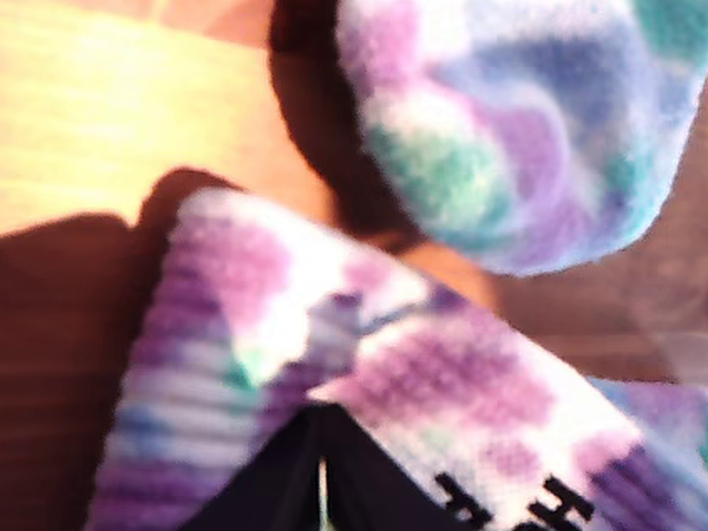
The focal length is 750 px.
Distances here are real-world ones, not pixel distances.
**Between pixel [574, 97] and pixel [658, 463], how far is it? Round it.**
approximately 7 centimetres

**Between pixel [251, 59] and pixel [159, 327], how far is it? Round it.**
approximately 4 centimetres

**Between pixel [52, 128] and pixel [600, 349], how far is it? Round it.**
approximately 13 centimetres

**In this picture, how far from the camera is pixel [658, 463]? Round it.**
approximately 14 centimetres

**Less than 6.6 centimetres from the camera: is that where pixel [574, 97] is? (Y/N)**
N

